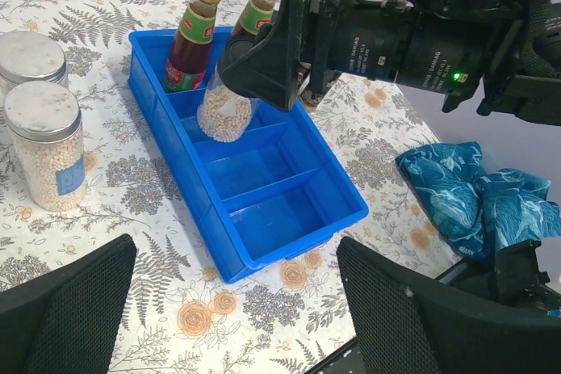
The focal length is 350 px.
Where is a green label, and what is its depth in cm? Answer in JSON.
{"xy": [196, 26], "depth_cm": 39.7}
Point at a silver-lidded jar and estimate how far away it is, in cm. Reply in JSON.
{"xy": [27, 54], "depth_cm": 30.4}
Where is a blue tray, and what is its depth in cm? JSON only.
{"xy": [261, 220], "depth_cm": 48.6}
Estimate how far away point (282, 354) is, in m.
0.413
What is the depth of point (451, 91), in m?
0.260
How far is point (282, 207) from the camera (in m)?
0.509
